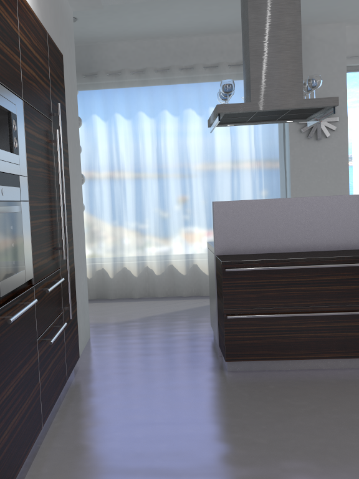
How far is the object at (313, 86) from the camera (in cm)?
470.0
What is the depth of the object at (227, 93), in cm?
472.0
